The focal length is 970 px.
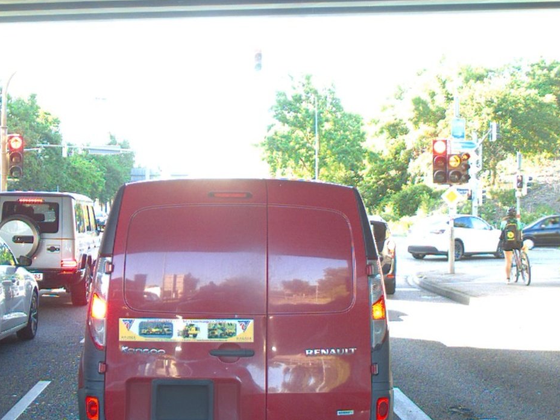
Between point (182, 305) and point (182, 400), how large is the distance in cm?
47

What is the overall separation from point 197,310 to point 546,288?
1616cm

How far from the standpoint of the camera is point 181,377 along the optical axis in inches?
197

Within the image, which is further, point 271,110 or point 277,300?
point 271,110

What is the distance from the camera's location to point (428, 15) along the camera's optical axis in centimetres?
1889

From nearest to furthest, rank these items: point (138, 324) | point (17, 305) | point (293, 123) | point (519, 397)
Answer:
point (138, 324)
point (519, 397)
point (17, 305)
point (293, 123)

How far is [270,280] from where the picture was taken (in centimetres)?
506

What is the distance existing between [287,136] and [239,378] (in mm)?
68808

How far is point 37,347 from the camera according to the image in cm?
1162

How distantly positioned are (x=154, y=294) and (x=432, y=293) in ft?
54.8

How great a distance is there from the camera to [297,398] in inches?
199

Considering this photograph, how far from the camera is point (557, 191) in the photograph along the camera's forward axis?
69364 mm

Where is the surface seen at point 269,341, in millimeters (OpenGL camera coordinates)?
(-54, -651, -5053)

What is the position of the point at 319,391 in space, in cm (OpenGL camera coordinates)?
(21, -90, -507)

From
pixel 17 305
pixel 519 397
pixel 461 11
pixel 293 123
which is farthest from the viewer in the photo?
pixel 293 123

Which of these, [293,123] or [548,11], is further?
[293,123]

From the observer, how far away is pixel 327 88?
238 ft

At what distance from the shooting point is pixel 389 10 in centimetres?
1880

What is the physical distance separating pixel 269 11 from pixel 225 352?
48.0ft

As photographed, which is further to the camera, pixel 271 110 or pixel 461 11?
pixel 271 110

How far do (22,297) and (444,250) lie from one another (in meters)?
25.5

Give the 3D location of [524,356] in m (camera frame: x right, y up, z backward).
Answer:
(2.91, -1.67, -11.73)

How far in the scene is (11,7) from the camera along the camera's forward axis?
723 inches
